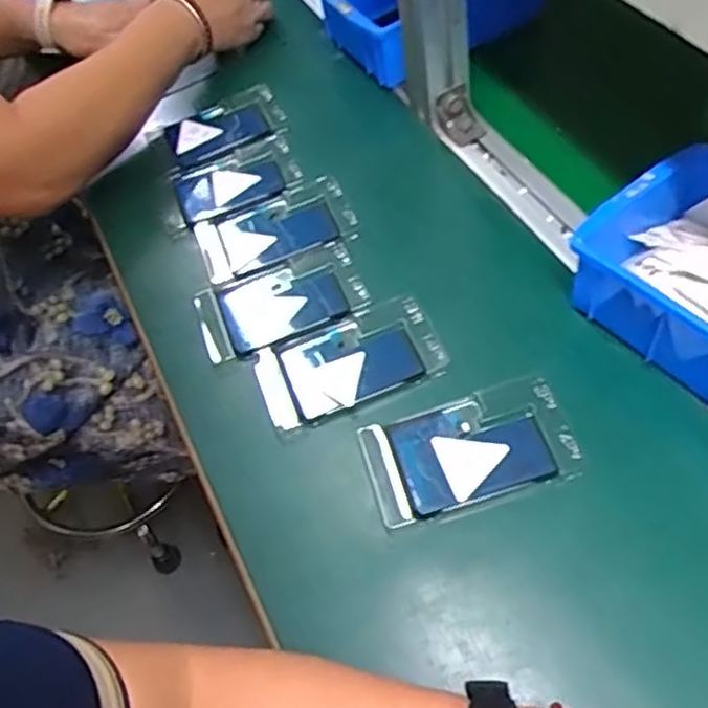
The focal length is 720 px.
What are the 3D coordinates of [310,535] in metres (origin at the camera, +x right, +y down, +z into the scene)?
(-0.027, 0.111, 0.443)

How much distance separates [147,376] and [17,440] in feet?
0.49

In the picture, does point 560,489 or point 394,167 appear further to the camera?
point 394,167

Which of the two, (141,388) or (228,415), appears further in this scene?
(141,388)

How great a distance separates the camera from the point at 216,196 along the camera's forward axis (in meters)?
0.61

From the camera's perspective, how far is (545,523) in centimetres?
41.7

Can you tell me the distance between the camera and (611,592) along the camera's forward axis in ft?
1.28

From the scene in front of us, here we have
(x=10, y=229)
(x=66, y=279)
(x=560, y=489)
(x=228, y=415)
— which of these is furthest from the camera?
(x=66, y=279)

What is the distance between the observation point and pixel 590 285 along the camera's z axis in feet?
1.52

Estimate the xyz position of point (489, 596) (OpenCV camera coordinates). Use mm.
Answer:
(75, 134, 400)

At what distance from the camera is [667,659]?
1.214 feet

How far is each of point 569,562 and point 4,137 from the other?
0.48m

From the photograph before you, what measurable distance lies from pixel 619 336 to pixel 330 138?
1.018ft

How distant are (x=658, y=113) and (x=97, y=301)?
0.73 metres

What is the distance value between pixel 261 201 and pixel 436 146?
0.520 ft

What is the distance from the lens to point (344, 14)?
634mm

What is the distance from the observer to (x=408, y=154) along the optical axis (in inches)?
24.39

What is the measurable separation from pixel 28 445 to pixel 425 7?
0.58 meters

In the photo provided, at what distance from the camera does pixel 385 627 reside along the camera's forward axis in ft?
1.32

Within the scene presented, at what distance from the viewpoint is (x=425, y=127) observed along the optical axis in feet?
2.07

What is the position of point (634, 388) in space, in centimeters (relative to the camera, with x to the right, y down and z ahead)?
(18.1, 2.2, 46.6)

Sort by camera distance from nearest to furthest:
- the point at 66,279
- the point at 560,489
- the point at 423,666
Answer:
the point at 423,666, the point at 560,489, the point at 66,279

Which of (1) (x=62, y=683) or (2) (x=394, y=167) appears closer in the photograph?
(1) (x=62, y=683)
